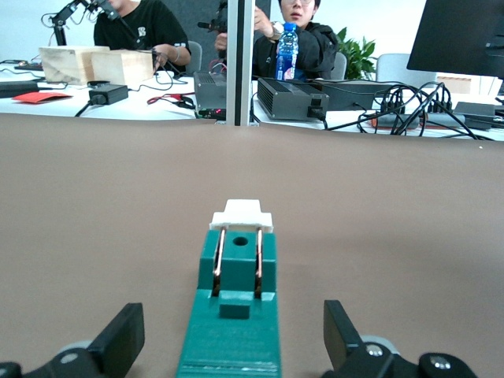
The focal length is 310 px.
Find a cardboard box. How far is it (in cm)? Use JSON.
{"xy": [124, 67], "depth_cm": 88.0}
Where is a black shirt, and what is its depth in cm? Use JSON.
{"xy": [151, 21], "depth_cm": 155.1}
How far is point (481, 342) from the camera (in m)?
0.18
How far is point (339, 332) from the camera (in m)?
0.12
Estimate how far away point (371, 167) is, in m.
0.41
